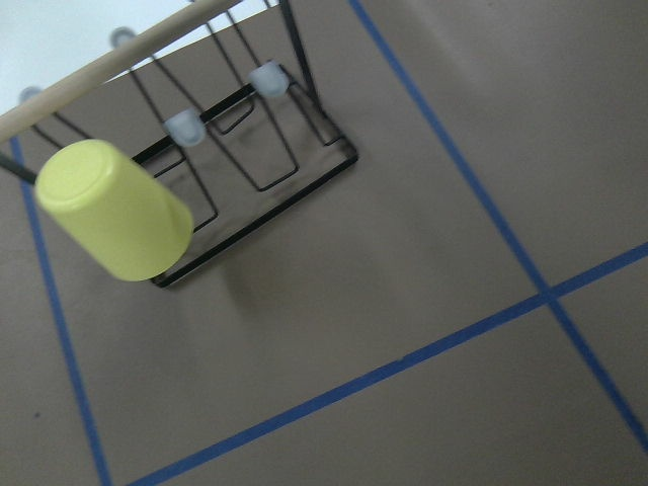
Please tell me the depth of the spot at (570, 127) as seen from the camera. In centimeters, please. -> 42.4 cm.
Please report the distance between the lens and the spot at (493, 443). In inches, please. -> 14.3 in.
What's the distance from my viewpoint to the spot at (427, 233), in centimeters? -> 41.7 cm.
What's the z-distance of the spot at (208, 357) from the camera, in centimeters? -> 41.7 cm.
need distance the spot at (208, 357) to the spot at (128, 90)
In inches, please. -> 12.2 in.
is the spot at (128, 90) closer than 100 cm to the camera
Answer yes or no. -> Yes.
